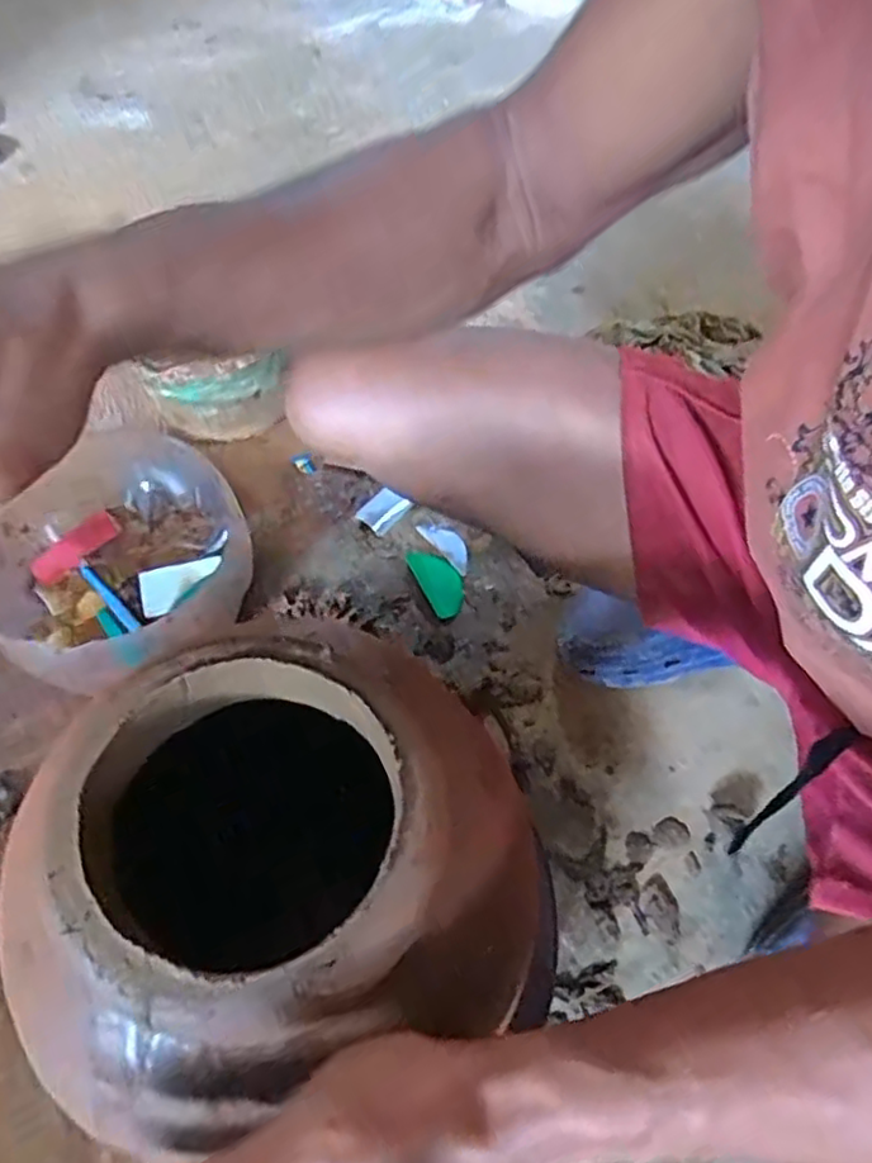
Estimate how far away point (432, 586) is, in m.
0.81
